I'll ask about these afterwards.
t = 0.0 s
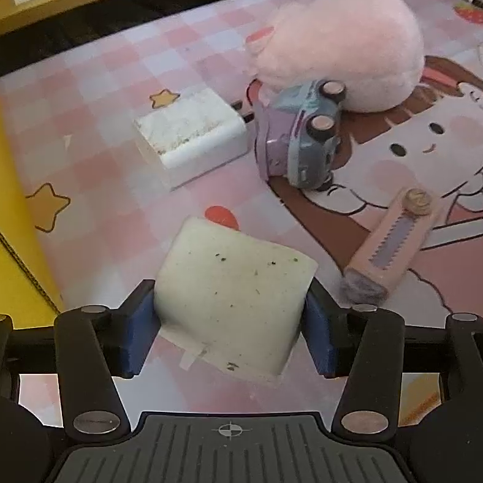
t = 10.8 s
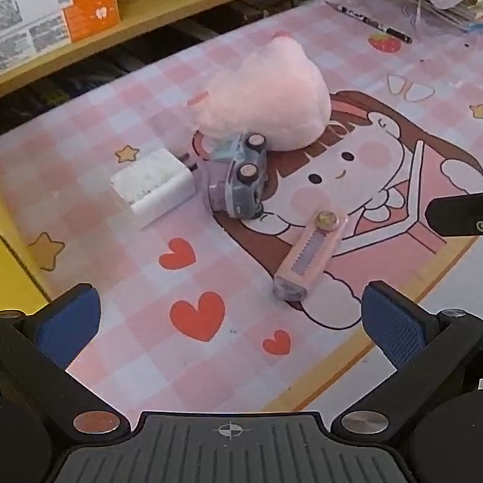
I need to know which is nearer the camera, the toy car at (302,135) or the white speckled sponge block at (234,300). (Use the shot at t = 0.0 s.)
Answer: Measured from the camera, the closer of the toy car at (302,135) and the white speckled sponge block at (234,300) is the white speckled sponge block.
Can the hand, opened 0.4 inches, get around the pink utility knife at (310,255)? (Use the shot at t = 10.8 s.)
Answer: no
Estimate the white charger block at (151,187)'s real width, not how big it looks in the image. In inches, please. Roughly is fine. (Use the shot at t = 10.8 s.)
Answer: For the white charger block at (151,187), the width is 2 inches.
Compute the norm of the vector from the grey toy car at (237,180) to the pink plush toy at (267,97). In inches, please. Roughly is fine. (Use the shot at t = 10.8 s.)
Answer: Measured point to point, the grey toy car at (237,180) and the pink plush toy at (267,97) are 3 inches apart.
